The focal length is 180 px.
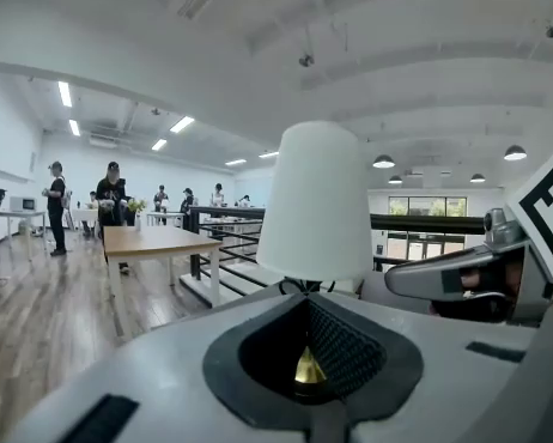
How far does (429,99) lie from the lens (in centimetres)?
260.4

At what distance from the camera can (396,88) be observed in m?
2.630

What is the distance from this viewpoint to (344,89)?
3027mm

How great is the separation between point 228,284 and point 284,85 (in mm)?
3662

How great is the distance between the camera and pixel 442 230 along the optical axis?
0.635 m

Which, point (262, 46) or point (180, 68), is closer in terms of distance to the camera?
point (180, 68)

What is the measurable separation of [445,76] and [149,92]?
4793mm

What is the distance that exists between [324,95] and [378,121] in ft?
5.645

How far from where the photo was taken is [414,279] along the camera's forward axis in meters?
0.125

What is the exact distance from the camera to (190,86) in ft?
6.101

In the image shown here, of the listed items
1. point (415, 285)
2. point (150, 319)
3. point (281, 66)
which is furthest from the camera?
point (281, 66)

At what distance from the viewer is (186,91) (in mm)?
1836

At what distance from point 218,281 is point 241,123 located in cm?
233.7

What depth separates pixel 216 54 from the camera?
1.933m

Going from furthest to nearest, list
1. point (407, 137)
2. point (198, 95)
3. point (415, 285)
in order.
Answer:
point (407, 137)
point (198, 95)
point (415, 285)

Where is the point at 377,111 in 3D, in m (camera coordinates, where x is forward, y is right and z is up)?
(3.508, 2.424, 2.680)

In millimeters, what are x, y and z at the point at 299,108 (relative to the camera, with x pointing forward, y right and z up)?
(3578, 473, 2544)

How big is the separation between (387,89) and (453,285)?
439.6 cm

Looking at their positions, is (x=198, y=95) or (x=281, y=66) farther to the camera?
(x=281, y=66)

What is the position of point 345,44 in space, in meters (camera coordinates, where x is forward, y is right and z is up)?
(1.947, 1.000, 2.786)

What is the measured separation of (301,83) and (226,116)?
1.864 m

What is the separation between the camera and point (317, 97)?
3430mm
